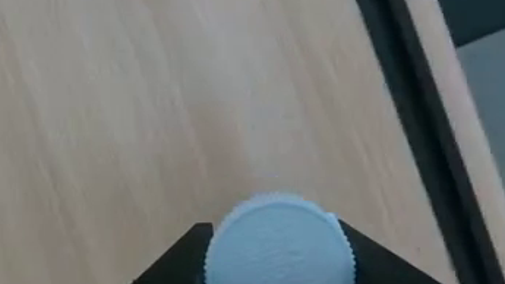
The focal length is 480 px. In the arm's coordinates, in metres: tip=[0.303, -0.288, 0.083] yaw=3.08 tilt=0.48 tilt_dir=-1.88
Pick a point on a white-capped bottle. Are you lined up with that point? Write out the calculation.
White-capped bottle: at (281, 268)
Where the gripper would land: (260, 242)
Offset right in the image ≈ -0.002 m
Offset up in the image ≈ -0.003 m
Image right, in the arm's axes = (cos(yaw), sin(yaw)) = (cos(3.08), sin(3.08)) = (-0.998, 0.062)
Image up, in the arm's axes = (-sin(yaw), cos(yaw)) = (-0.062, -0.998)
Move = offset right × image right + offset up × image up = -0.002 × (-0.998, 0.062) + (-0.003) × (-0.062, -0.998) = (0.002, 0.003) m
Goal = tip + move = (0.303, -0.288) + (0.002, 0.003) = (0.305, -0.285) m
Length of the move = √(0.002² + 0.003²) = 0.004 m
Lined up (within 0.02 m)? 0.004 < 0.02, so yes
